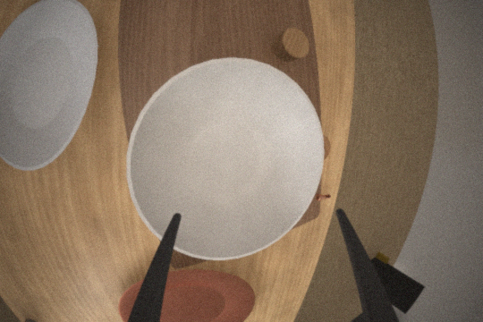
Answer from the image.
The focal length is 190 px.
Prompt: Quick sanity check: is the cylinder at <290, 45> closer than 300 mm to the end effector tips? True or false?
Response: true

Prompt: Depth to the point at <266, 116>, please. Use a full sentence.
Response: The distance from the camera to the point at <266, 116> is 181 mm.

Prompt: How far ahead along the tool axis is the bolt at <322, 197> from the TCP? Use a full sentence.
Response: The approach depth from the fingertips to the bolt at <322, 197> is about 91 mm.

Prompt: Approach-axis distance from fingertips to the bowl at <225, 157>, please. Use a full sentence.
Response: Measured along the approach axis, the fingertips are short of the bowl at <225, 157> by 73 mm.

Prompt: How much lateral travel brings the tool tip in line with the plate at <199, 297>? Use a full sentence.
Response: Centering the tool tip on the plate at <199, 297> calls for a sideways translation of 80 mm to the left.

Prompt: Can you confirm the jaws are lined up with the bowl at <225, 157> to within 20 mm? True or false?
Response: false

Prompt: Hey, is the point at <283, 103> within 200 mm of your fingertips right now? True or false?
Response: true

